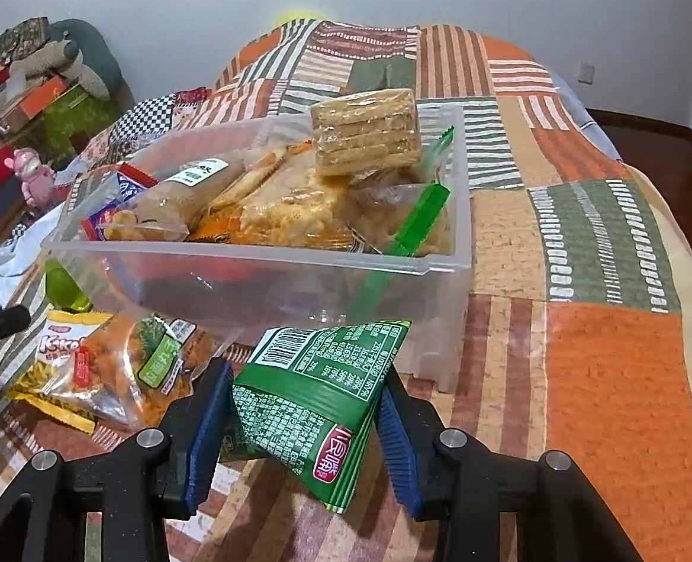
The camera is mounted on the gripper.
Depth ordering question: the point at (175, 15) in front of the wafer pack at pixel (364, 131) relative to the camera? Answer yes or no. no
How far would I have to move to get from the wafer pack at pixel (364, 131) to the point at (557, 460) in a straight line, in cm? approx 15.4 centimetres
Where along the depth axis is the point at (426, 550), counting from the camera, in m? About 0.108 metres from the camera.
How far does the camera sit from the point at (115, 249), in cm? About 15.7 centimetres.
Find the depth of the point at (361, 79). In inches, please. About 20.2 inches from the camera.
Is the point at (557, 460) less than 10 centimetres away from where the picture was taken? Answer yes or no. yes
